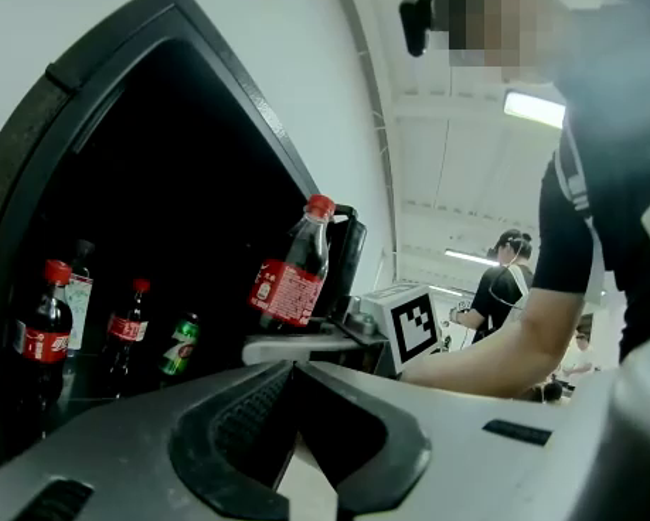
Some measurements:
Judging by depth only, is the green can at column 181, row 341 nearer to the viewer than the spot at column 476, row 227? Yes or no? Yes
Does the gap between the lens and the spot at column 128, row 333 exceed 50 cm? Yes or no? No
If I'm looking through this camera, how far away is the spot at column 356, row 264 (cm)? A rough figure will do. 37 cm
Measure how much further back the spot at column 412, row 149 is relative to the spot at column 408, row 296. In cm, please. A rough figure will do. 214 cm
Is the spot at column 224, row 118 further away from the camera than the spot at column 368, row 211? Yes or no? No
Tell me how far it is between the spot at column 356, row 264 and the green can at column 181, row 341. In cm, please. A rough figure will do. 33 cm
